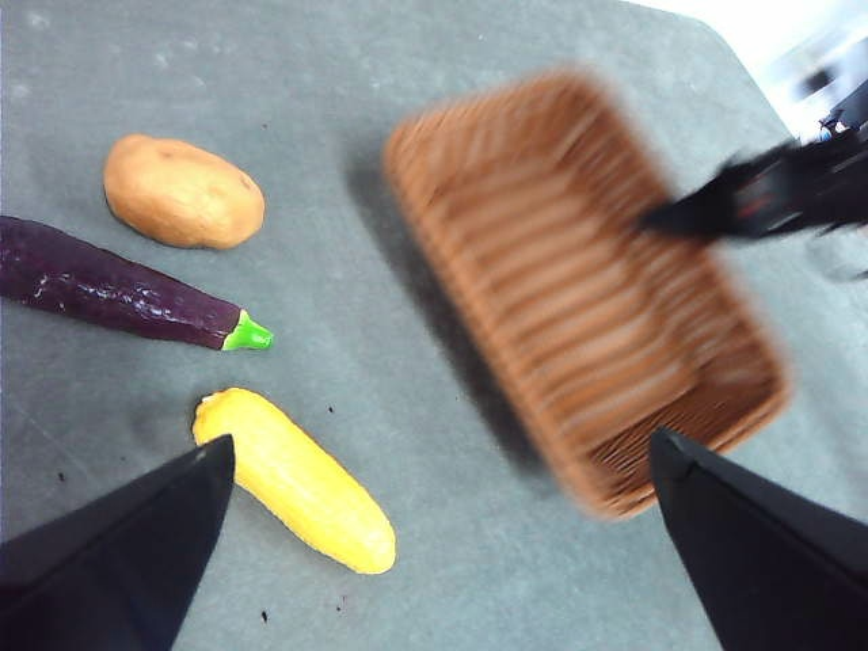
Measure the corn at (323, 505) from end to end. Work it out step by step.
Real span: about 13.6 cm
Endpoints: (204, 397), (391, 566)
Span in pixels = sqrt((391 - 204)^2 + (566 - 397)^2) = 252 px
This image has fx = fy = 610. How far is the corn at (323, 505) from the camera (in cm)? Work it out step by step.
Distance = focal length * real span / span in pixels = 610 * 13.6 / 252 = 32.9 cm
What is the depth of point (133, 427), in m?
0.336
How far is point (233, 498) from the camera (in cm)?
34.1
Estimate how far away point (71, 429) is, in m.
0.323
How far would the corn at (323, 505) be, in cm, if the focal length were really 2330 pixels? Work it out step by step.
Distance = focal length * real span / span in pixels = 2330 * 13.6 / 252 = 125.7 cm
